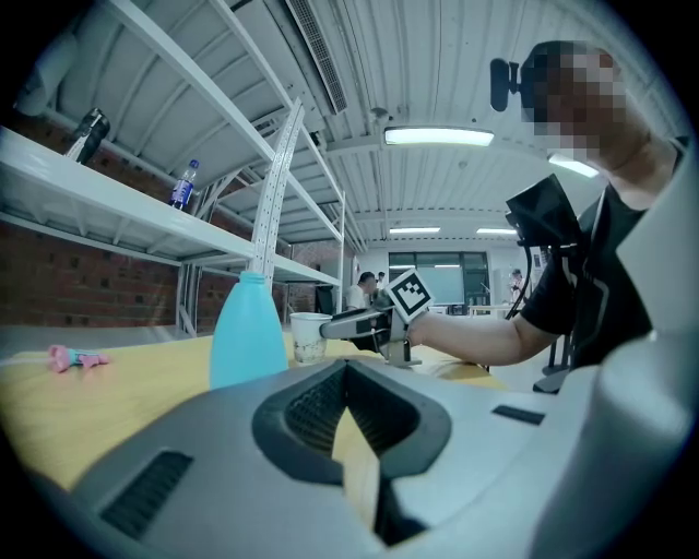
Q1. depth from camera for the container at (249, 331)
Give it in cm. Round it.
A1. ~13 cm

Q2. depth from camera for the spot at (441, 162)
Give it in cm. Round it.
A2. ~194 cm

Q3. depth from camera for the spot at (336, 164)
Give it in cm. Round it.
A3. ~217 cm

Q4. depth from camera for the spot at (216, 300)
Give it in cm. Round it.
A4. ~92 cm

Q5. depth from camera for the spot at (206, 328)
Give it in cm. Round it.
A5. ~84 cm

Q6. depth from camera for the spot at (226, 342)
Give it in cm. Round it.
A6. ~12 cm

